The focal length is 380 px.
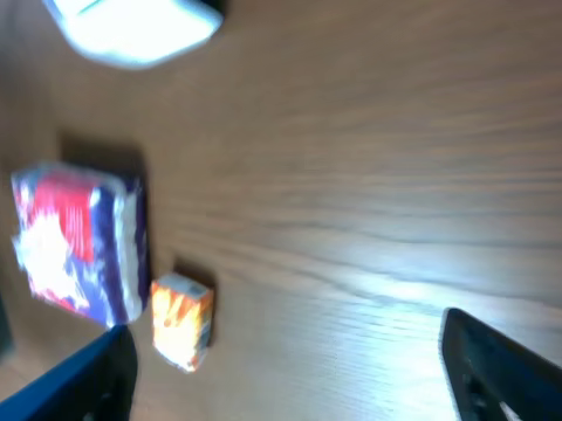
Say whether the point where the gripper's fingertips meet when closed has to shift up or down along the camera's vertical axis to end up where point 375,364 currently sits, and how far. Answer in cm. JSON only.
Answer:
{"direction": "down", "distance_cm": 7.5}

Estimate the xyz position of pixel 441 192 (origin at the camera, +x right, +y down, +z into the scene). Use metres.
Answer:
(0.092, -0.010, 0.217)

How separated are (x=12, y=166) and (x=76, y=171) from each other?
0.552ft

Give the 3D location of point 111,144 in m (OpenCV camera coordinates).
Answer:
(-0.157, -0.061, 0.349)

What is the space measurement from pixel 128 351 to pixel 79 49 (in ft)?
1.114

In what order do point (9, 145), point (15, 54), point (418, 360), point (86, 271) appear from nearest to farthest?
point (418, 360) < point (86, 271) < point (15, 54) < point (9, 145)

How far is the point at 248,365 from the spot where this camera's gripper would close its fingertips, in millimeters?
263

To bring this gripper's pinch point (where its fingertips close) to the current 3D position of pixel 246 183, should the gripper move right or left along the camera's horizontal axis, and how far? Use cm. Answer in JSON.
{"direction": "left", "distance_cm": 2.5}

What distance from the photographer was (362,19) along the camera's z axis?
21.3 centimetres

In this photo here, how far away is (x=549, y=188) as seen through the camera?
190mm

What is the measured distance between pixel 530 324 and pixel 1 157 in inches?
21.94

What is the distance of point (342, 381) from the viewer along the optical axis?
289mm

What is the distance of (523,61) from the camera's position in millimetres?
182

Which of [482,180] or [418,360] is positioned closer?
[482,180]

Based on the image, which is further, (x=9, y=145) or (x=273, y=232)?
(x=9, y=145)

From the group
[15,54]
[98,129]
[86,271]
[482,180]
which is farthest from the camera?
[15,54]

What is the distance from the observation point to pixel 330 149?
0.243 m

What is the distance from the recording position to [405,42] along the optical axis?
0.674ft

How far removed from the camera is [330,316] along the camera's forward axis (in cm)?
27.8

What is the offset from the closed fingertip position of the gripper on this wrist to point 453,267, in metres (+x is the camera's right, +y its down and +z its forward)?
(0.103, -0.001, 0.129)

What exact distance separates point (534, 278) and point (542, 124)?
0.082m

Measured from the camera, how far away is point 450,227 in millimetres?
219

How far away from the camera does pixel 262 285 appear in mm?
302

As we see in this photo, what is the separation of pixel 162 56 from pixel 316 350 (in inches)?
10.11

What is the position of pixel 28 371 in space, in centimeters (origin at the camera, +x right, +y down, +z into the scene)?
(-40.3, 25.7, 59.8)

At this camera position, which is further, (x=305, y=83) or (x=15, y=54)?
(x=15, y=54)

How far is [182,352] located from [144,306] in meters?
0.068
